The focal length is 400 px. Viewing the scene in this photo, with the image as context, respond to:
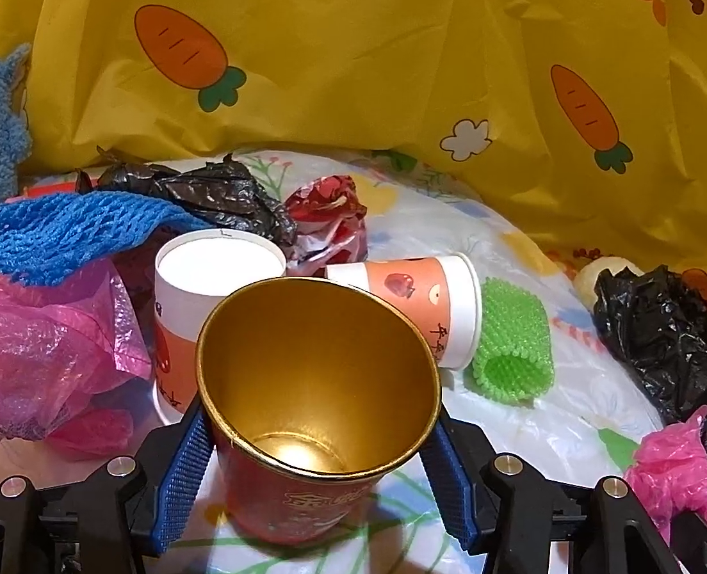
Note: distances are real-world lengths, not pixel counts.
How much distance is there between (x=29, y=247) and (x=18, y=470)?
0.103 meters

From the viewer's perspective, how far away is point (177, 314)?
13.2 cm

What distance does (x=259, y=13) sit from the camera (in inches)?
13.55

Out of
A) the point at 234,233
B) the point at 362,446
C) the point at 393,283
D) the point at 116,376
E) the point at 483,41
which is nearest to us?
the point at 116,376

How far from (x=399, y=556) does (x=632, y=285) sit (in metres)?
0.341

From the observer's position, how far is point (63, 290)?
10.0 centimetres

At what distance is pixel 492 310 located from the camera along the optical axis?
26.0 cm

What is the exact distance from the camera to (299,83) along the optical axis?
15.17 inches

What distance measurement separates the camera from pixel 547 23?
1.271ft

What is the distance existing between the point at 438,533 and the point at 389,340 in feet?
0.321

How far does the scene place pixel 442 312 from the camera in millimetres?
199

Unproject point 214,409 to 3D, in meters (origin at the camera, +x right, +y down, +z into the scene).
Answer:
(-0.034, 0.030, 0.088)

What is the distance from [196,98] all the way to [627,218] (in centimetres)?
63.4

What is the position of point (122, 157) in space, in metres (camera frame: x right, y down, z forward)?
(-0.253, -0.148, 0.362)

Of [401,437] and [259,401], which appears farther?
[259,401]

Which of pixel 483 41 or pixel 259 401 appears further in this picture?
pixel 483 41

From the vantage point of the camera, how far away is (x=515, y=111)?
45.4cm

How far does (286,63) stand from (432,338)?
0.342 meters

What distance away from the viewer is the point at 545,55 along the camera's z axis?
42.6cm

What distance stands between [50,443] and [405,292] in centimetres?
19.4

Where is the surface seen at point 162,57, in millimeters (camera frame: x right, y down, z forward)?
(-214, -272, 358)

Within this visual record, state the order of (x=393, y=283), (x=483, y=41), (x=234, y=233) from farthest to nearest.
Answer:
(x=483, y=41), (x=393, y=283), (x=234, y=233)
